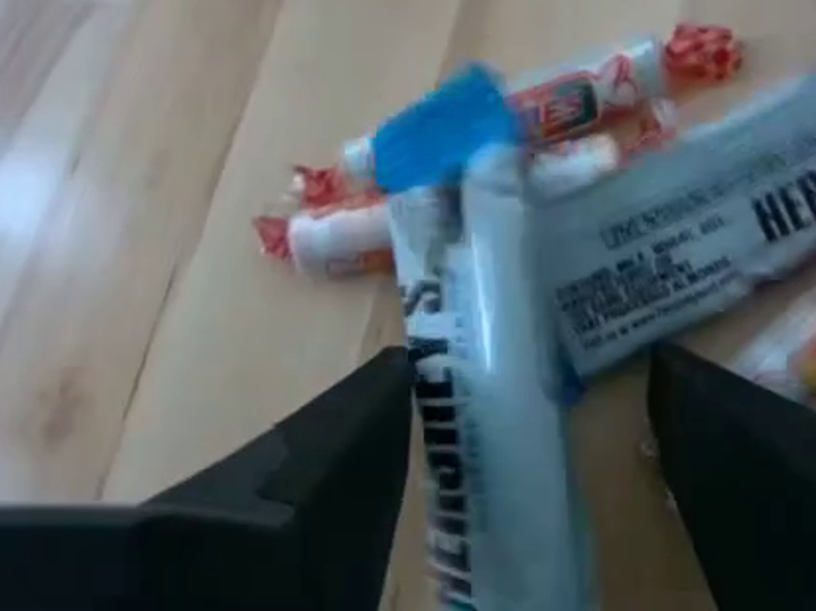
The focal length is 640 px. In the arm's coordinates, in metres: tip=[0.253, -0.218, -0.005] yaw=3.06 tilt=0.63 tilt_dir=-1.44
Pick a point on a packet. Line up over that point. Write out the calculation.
Packet: at (779, 178)
Where the gripper would land: (535, 373)
Error right in the image ~ 0.039 m
Error up in the image ~ 0.026 m
Image right, in the arm's axes = (cos(yaw), sin(yaw)) = (cos(3.06), sin(3.06)) = (-0.997, 0.082)
Image up, in the arm's axes = (-sin(yaw), cos(yaw)) = (-0.082, -0.997)
Move = error right * image right + error up * image up = 0.039 * (-0.997, 0.082) + 0.026 * (-0.082, -0.997) = (-0.041, -0.023) m
Goal = tip + move = (0.253, -0.218) + (-0.041, -0.023) = (0.212, -0.241) m
Distance to move = sqrt((-0.041)**2 + (-0.023)**2) = 0.047 m
Lined up before moving (within 0.02 m)? 0.047 >= 0.02, so no
